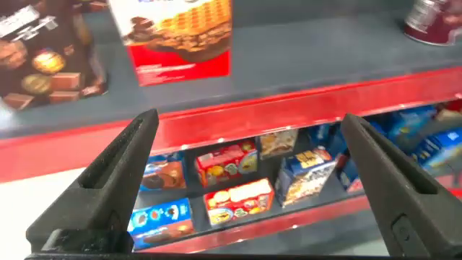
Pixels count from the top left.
The maximum extent of the cookie box at pixel 242,201 is roughly 14.8 cm.
The cookie box at pixel 242,201 is at a depth of 50.5 cm.
Seen from the camera, the blue box at pixel 161,222 lies at a depth of 47.4 cm.
